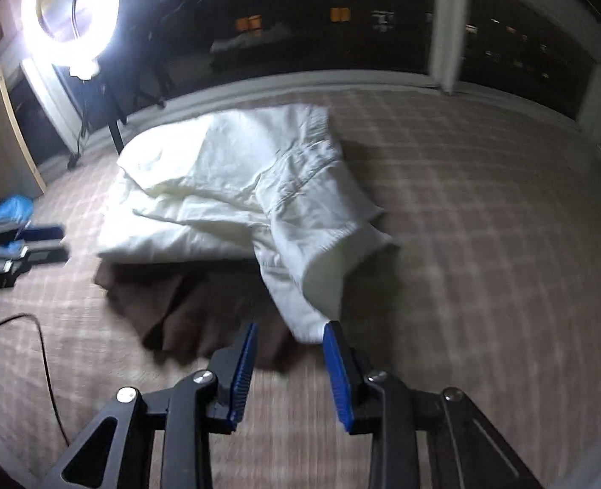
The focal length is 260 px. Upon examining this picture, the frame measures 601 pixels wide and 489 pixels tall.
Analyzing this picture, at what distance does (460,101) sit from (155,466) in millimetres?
789

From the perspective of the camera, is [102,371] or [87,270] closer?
[102,371]

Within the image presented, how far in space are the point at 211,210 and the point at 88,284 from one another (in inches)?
8.99

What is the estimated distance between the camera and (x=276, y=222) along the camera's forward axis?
19.8 cm

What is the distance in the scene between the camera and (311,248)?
7.17 inches

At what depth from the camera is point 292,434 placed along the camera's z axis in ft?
0.554

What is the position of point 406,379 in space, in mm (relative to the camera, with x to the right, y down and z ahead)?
(90, 111, 185)

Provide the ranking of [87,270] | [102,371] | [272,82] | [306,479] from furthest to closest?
[272,82] → [87,270] → [102,371] → [306,479]

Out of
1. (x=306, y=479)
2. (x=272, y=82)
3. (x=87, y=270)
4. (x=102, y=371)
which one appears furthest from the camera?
(x=272, y=82)

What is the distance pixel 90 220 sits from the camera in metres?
0.341

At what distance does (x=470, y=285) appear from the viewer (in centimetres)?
22.5

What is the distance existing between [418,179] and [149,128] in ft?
1.787

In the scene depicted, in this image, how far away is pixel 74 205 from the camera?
380mm

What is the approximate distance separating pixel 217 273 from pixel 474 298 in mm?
251

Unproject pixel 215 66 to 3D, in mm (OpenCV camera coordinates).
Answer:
(-166, -368, 424)

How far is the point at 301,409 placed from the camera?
181 mm

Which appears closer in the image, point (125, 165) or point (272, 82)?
point (125, 165)

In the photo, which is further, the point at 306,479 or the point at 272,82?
the point at 272,82

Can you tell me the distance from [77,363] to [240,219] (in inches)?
10.74

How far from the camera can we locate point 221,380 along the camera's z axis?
76 mm

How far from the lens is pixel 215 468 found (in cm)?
15.2

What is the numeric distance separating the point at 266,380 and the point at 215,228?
0.445 ft

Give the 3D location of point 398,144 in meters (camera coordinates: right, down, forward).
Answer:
(0.148, -0.152, 0.354)
